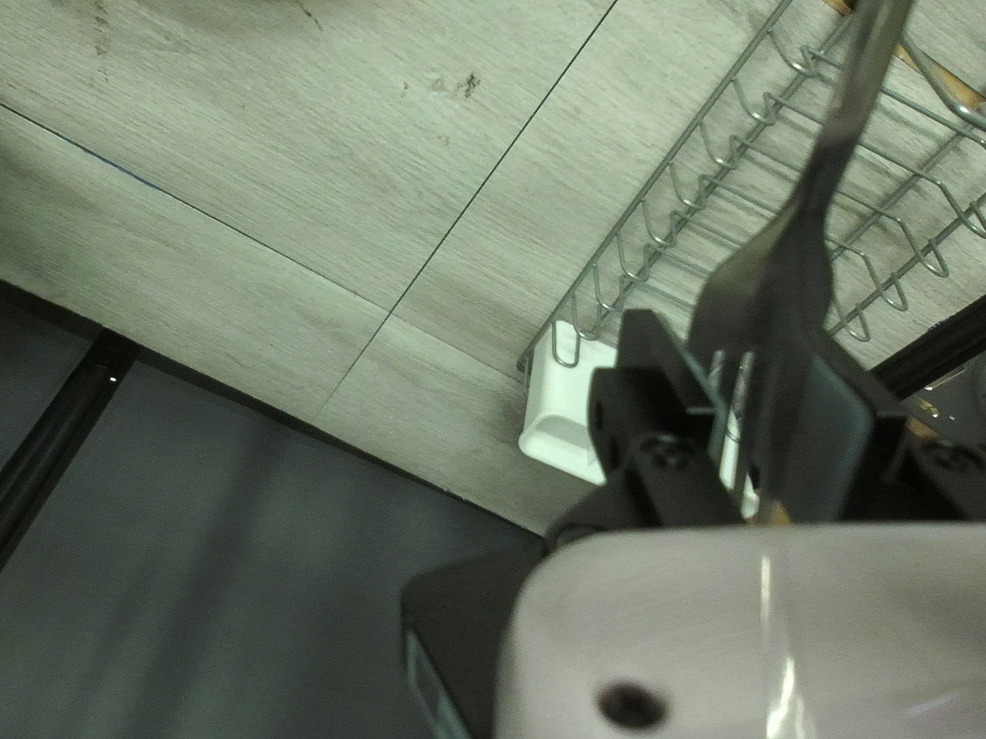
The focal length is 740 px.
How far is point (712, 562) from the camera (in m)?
0.077
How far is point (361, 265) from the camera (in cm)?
52.2
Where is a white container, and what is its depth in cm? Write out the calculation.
Pixel: (556, 437)
Endpoints: (560, 470), (581, 339)
Span in pixels = √((581 - 560)² + (470 - 339)²) = 133 px
True span ≈ 9.0 cm
Depth = focal length × true span / span in pixels = 740 × 9.0 / 133 = 50.1 cm
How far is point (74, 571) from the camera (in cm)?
56.4
